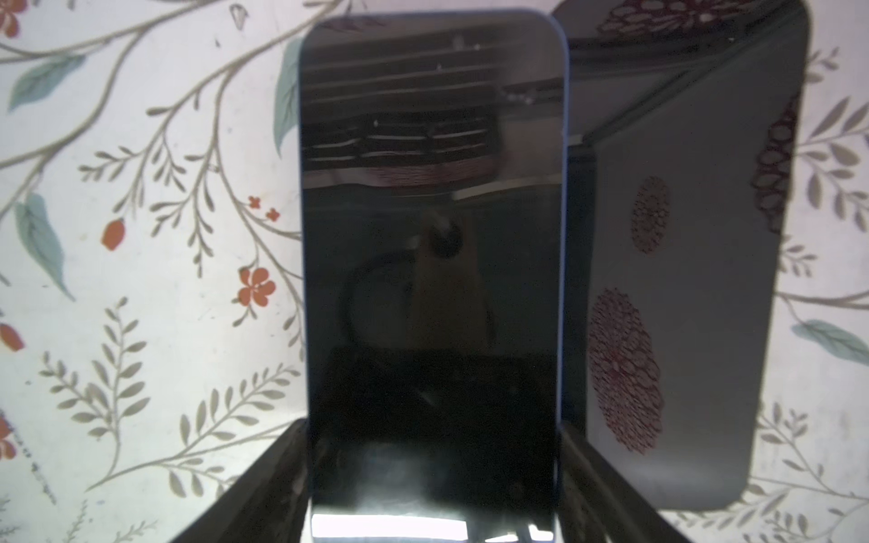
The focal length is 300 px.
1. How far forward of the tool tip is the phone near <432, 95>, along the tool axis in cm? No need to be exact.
Around 3 cm.
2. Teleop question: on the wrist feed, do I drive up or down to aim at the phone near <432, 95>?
Up.
